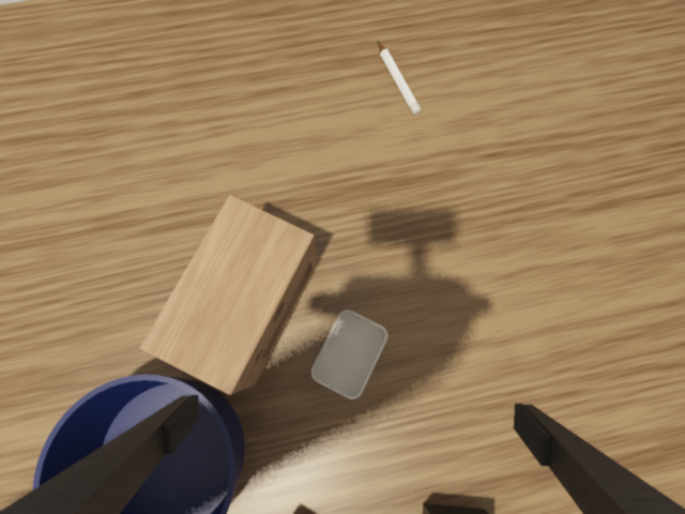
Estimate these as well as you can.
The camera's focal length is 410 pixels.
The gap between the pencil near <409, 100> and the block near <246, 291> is 0.185 metres.
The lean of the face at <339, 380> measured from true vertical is 89°.
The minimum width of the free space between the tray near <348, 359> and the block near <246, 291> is 0.039 metres.
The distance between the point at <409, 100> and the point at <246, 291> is 0.268 metres.
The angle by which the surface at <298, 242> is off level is 0°.
